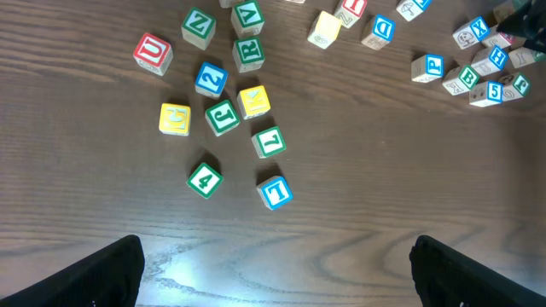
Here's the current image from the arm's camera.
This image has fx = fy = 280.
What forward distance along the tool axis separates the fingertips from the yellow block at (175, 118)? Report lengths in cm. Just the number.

21.7

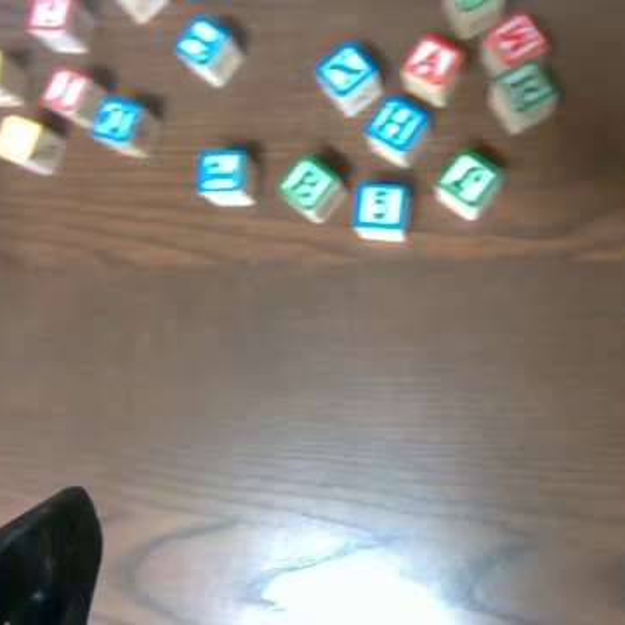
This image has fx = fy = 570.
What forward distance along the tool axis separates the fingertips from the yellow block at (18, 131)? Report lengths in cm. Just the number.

35.9

